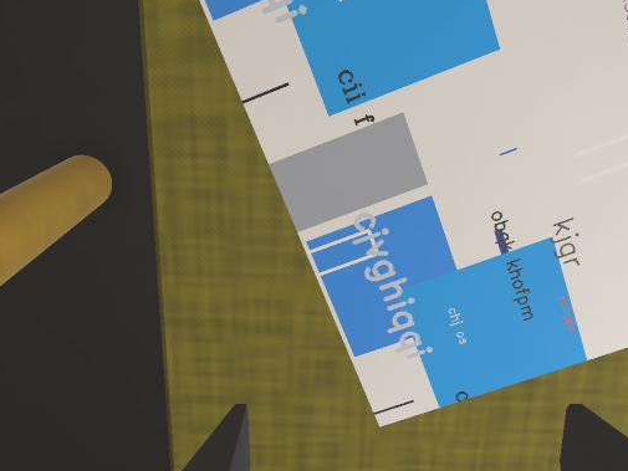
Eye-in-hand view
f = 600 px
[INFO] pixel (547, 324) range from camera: 22.6 centimeters.
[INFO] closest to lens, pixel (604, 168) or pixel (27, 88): Pixel (604, 168).
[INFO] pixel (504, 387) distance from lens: 23.5 centimeters.
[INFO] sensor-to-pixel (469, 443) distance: 24.3 centimeters.
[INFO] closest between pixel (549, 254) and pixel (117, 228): Pixel (549, 254).
